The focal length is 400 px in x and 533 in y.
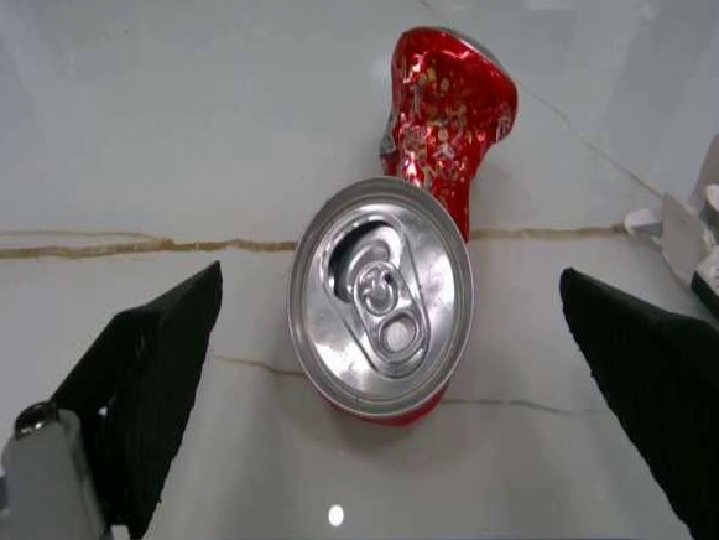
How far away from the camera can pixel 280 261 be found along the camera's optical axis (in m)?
0.161

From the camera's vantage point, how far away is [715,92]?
0.740 feet

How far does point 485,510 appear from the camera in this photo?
110 mm

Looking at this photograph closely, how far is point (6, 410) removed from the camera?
12.6 centimetres

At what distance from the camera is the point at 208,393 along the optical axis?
0.130 metres

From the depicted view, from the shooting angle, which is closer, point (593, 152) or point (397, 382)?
point (397, 382)

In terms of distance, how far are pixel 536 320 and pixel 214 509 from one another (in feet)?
0.381

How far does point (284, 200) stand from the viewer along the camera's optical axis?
18.1 cm

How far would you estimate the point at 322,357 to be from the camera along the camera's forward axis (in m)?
0.114

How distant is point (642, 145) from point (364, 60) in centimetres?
15.7

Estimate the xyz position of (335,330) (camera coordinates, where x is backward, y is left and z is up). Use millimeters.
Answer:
(-117, 7, -13)

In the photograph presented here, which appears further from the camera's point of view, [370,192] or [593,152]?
[593,152]

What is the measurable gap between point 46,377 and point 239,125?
0.126 meters

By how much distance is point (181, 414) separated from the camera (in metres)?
0.091

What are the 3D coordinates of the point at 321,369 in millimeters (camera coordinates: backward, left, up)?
(-112, 11, -21)

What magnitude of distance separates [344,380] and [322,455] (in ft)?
0.070

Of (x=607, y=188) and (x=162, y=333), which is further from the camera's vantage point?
(x=607, y=188)

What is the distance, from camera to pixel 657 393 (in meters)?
0.084

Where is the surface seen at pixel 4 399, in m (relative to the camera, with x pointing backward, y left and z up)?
(-0.128, 0.120, -0.033)

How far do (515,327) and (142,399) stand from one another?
0.118m

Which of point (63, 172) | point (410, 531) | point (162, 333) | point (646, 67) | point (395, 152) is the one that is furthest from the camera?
point (646, 67)

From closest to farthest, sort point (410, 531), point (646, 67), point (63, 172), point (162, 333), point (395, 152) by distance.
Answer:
point (162, 333) < point (410, 531) < point (395, 152) < point (63, 172) < point (646, 67)

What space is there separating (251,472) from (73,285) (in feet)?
0.327
